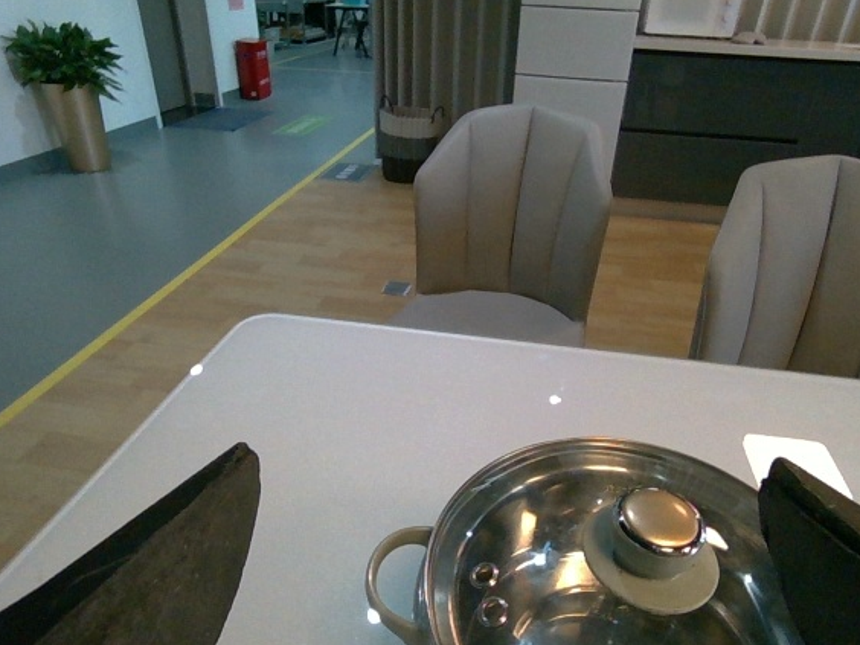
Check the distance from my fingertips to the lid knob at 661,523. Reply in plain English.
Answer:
Around 9.1 inches, I'd say.
